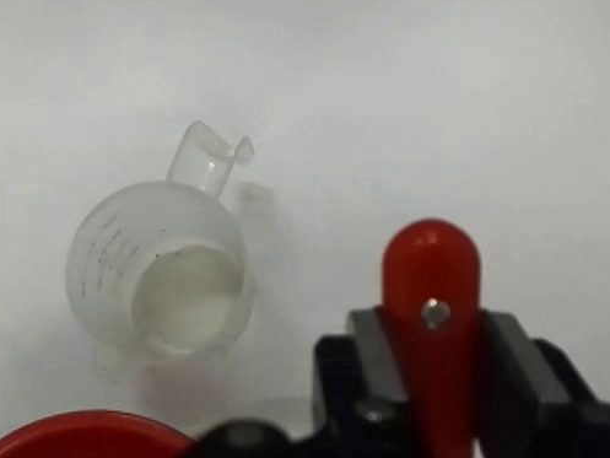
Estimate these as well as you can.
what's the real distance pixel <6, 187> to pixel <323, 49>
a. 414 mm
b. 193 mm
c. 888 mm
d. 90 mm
b
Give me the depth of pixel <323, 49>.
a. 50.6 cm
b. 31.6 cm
a
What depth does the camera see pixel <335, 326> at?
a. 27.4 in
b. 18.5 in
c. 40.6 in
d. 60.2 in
b
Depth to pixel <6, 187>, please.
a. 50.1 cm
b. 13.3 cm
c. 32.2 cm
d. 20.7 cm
a
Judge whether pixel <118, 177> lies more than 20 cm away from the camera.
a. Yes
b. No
a
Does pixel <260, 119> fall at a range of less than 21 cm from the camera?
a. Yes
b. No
b
